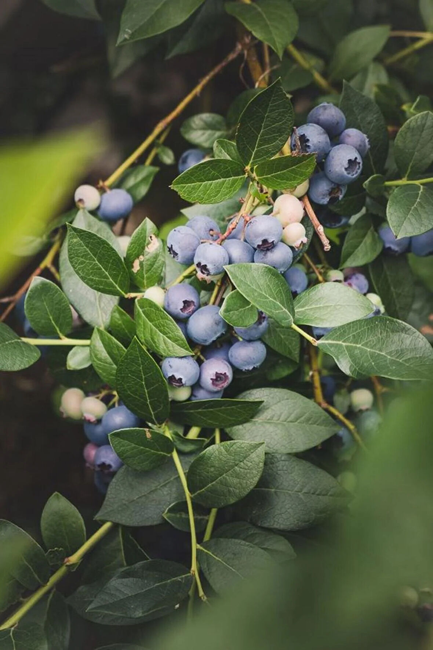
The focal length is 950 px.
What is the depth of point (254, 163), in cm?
33.7
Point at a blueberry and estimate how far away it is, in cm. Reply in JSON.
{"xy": [206, 325], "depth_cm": 32.9}
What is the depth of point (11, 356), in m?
0.345
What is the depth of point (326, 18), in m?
0.465
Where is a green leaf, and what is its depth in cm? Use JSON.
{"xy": [76, 286], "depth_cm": 37.5}
